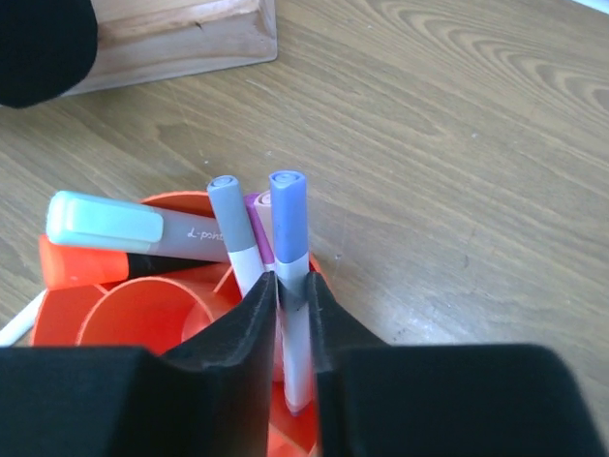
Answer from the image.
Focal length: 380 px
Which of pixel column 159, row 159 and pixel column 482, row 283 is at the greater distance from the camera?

pixel column 159, row 159

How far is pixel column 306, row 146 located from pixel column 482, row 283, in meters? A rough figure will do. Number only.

0.15

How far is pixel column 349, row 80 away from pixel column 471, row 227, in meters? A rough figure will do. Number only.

0.14

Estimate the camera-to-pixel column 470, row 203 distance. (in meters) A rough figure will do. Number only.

0.26

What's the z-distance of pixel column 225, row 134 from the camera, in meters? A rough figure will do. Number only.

0.29

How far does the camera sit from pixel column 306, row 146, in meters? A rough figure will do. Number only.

0.28

